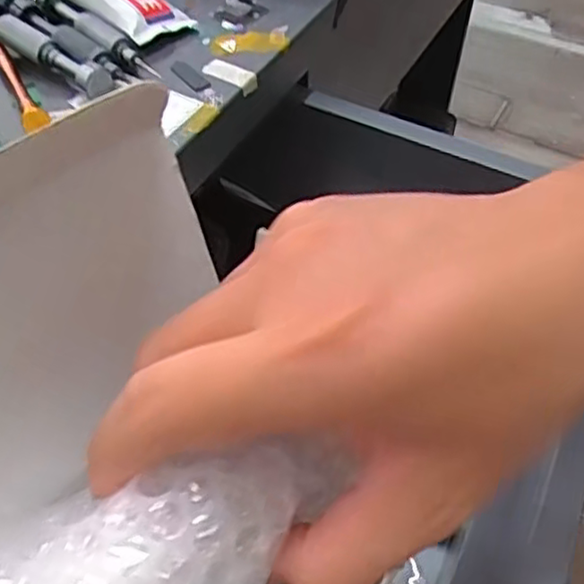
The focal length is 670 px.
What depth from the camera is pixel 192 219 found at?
0.25m

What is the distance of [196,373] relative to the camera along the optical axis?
0.517ft

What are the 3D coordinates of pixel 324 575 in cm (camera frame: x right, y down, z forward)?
(0.9, 7.5, 17.6)

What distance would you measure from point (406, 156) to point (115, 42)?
193mm

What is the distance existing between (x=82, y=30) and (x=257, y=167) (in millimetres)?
180

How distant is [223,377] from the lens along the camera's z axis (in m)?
0.16

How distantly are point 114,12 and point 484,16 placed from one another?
75.24 inches

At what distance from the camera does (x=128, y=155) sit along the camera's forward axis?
0.23 m

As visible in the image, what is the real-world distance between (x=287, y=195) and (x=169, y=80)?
182 millimetres

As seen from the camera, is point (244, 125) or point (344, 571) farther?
point (244, 125)

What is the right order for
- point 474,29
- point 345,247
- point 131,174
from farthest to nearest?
point 474,29
point 131,174
point 345,247

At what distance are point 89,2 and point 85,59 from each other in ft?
0.22

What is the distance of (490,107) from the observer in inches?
68.12

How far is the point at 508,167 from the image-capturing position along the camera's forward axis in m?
0.42

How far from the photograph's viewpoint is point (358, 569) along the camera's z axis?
0.570 ft

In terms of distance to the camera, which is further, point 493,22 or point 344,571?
point 493,22

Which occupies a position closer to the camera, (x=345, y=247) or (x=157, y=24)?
(x=345, y=247)

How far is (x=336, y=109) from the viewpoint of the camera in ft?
1.48

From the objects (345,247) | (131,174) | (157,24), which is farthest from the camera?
(157,24)

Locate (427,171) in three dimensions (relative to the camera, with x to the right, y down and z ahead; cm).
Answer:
(9.1, -8.0, 45.1)

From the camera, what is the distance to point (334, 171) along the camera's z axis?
0.50 meters

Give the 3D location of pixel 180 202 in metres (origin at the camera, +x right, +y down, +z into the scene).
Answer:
(-0.040, -0.032, 0.248)

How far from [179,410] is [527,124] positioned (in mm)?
1591
